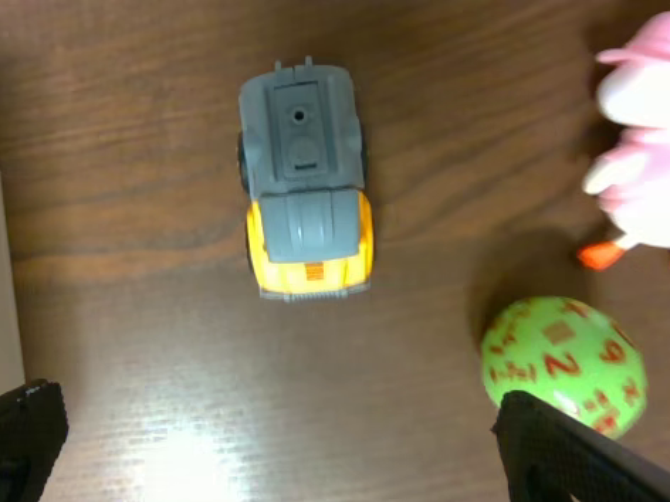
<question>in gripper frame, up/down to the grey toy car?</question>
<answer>Up by 3.2 centimetres</answer>
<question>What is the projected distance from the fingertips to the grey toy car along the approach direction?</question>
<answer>11.2 centimetres</answer>
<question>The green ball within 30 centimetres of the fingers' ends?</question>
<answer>Yes</answer>
